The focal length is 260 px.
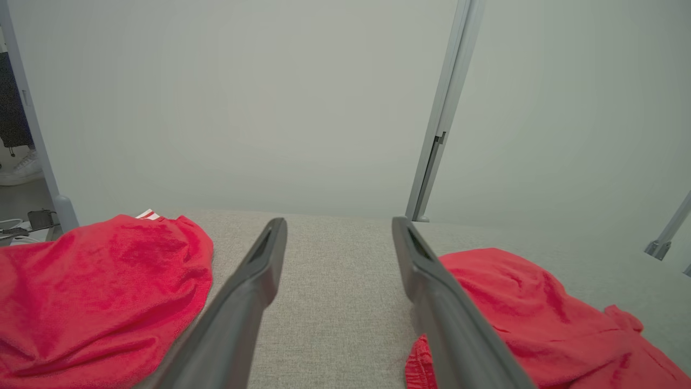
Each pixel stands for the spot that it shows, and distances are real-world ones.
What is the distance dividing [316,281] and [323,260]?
0.135 ft

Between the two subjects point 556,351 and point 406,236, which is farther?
point 556,351

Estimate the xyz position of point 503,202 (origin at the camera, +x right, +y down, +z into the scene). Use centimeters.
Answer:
(50.7, -1.3, 83.5)

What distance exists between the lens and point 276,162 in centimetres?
69.9

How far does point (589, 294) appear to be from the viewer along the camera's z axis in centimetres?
35.0

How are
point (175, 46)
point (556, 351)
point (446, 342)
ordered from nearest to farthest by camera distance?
point (446, 342) → point (556, 351) → point (175, 46)

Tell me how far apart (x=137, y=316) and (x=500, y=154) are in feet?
2.858

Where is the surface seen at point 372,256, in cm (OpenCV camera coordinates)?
(3.9, 7.0, 36.5)

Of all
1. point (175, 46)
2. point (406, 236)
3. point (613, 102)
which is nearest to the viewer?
point (406, 236)

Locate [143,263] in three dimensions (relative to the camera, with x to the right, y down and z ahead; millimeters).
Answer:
(-190, 55, 247)

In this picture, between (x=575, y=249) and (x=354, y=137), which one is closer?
(x=575, y=249)

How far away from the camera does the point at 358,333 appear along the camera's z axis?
0.248 meters

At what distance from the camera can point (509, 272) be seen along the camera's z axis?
0.287 meters

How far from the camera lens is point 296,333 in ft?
0.794

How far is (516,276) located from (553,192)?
2.438 ft

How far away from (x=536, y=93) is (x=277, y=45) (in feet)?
2.235

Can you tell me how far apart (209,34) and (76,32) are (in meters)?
0.280

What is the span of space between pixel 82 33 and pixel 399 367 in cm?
84.7

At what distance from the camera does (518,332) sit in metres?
0.217

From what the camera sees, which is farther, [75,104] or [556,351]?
[75,104]

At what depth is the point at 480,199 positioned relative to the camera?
0.824m

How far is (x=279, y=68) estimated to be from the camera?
60.8 centimetres

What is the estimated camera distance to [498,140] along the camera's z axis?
0.748 m
